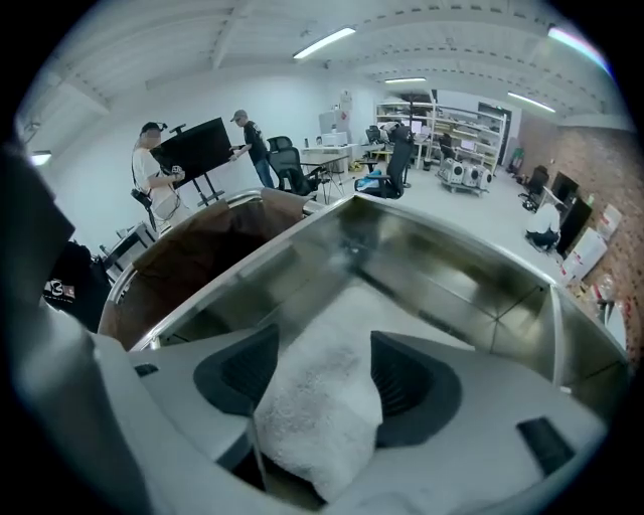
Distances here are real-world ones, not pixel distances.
1. Q: distance between point (381, 121) and point (263, 250)?
5.77 meters
2. Estimate, in the real 3D scene, the distance from point (244, 176) to point (420, 130).
4.45 meters
3. From the camera's point of view, is point (335, 119) or point (263, 250) farther away?
point (335, 119)
